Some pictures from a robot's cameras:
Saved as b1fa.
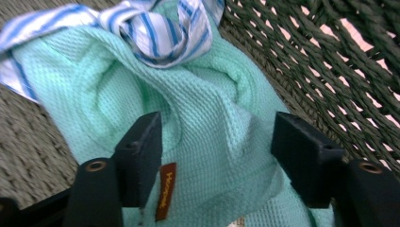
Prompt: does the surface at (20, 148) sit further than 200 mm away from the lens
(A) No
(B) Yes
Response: (A) No

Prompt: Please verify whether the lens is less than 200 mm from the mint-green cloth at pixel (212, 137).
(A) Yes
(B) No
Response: (A) Yes

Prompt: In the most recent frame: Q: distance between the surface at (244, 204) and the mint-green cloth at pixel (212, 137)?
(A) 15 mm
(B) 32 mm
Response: (B) 32 mm

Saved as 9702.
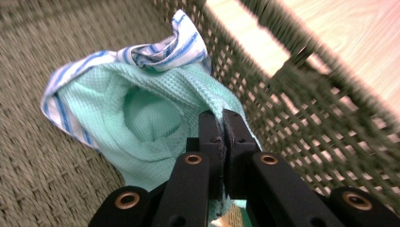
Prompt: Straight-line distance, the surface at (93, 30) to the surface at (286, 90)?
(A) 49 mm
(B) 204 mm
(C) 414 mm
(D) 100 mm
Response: (B) 204 mm

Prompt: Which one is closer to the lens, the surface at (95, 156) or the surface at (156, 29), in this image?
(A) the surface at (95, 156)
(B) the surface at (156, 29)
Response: (A) the surface at (95, 156)

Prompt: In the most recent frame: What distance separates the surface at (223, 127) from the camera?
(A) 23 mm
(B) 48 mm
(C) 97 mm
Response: (C) 97 mm

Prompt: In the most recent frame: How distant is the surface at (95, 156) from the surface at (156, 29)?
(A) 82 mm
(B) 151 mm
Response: (B) 151 mm

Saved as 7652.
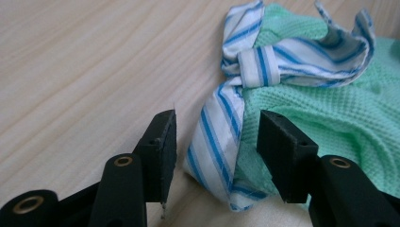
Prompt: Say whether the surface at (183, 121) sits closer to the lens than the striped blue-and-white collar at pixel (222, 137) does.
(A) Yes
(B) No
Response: (B) No

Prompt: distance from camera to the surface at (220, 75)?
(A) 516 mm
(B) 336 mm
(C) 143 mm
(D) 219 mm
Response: (C) 143 mm

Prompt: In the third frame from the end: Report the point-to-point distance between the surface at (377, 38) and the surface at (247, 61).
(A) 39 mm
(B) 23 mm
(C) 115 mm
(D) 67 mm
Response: (D) 67 mm

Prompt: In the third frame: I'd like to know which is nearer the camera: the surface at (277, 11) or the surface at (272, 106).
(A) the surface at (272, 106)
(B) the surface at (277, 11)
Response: (A) the surface at (272, 106)

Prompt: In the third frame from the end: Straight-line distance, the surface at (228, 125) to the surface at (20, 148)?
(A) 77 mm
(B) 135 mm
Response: (B) 135 mm

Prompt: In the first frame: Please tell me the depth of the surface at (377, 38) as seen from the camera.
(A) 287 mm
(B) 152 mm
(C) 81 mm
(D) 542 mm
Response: (C) 81 mm

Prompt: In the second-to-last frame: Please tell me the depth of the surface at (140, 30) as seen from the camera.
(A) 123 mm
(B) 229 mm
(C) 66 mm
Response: (B) 229 mm

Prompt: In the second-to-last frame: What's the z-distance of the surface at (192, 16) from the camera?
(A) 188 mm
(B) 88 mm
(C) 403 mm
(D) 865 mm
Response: (A) 188 mm

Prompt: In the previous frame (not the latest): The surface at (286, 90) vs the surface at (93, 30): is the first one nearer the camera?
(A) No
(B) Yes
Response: (B) Yes

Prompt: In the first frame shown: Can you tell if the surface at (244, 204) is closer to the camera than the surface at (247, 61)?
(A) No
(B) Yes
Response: (B) Yes

